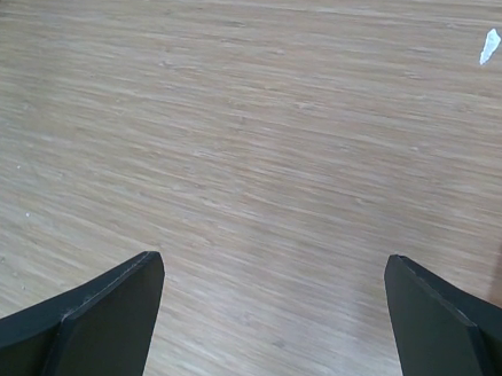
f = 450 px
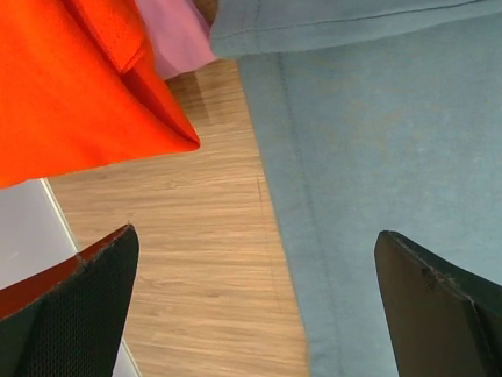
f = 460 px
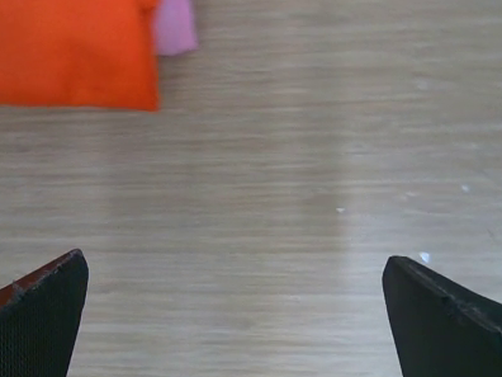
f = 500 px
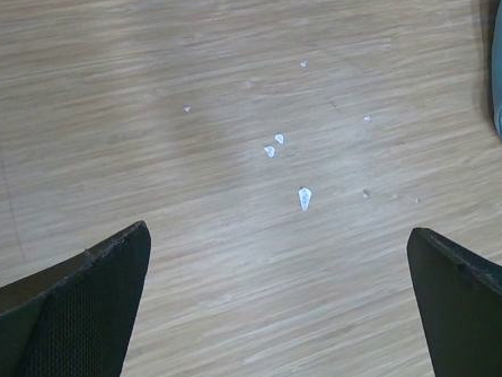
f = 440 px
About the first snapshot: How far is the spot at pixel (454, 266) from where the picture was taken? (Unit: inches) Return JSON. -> {"value_in": 11.9}
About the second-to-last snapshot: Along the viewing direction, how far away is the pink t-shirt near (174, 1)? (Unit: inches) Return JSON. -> {"value_in": 12.4}
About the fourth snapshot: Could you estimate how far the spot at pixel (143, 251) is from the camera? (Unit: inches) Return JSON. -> {"value_in": 5.7}
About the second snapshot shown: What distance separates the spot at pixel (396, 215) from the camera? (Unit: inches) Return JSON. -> {"value_in": 9.5}
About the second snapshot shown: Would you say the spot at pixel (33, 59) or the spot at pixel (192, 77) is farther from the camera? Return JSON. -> {"value": "spot at pixel (192, 77)"}
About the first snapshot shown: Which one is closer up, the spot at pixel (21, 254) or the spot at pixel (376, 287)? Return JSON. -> {"value": "spot at pixel (376, 287)"}
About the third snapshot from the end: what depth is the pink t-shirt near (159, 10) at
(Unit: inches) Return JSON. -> {"value_in": 8.3}
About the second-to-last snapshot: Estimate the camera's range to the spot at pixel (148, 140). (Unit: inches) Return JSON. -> {"value_in": 13.6}
